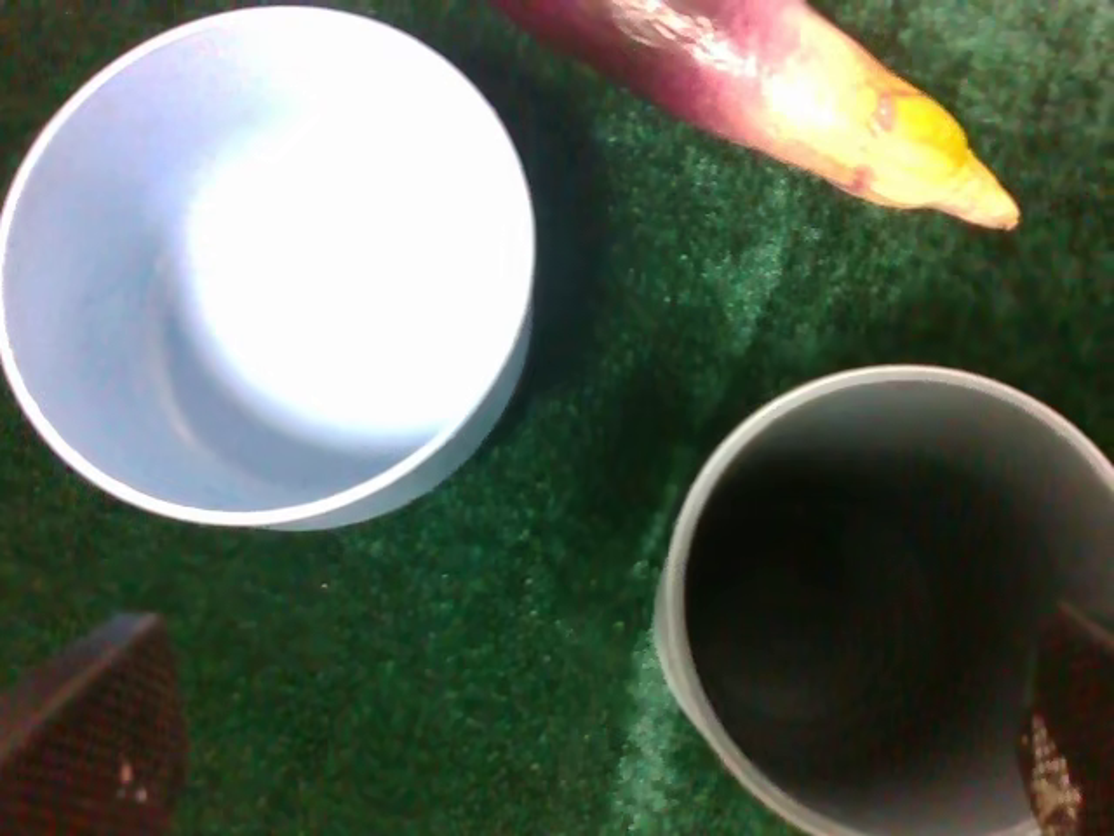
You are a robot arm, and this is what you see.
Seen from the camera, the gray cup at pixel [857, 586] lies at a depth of 24.0 cm.
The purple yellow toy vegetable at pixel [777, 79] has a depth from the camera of 24.4 cm.
